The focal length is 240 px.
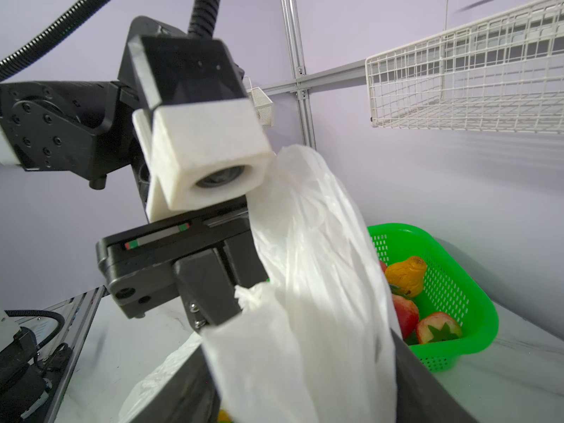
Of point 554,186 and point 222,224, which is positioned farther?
point 554,186

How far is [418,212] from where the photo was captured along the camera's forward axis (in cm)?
50.2

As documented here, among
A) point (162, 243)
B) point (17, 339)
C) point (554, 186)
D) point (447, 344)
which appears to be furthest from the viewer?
point (17, 339)

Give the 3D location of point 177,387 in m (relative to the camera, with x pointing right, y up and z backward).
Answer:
(-0.027, -0.043, -0.065)

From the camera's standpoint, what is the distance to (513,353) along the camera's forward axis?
1.050 ft

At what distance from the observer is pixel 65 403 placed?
1.431 feet

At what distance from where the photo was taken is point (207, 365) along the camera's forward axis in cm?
7.1

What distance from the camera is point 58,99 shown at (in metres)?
0.166

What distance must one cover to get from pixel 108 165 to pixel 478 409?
1.517ft

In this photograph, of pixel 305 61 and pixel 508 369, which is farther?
pixel 305 61

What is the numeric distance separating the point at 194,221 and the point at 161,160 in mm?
73

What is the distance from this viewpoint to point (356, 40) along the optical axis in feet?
1.652

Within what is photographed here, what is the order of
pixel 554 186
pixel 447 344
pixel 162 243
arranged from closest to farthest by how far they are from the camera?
pixel 162 243 → pixel 447 344 → pixel 554 186

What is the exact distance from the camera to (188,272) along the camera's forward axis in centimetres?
11.8

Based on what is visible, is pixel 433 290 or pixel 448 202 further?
pixel 448 202

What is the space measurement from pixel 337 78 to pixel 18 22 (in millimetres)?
667

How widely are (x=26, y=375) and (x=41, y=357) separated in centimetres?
15.5

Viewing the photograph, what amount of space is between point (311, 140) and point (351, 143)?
20.2 centimetres

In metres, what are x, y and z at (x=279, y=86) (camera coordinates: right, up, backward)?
(-0.006, 0.361, -0.721)

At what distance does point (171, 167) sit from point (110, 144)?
14.9 cm

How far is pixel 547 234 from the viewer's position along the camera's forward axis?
1.015 ft

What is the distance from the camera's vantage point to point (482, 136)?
0.346 meters

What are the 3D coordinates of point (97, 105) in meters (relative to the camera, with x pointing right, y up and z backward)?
(-0.136, 0.074, -0.184)
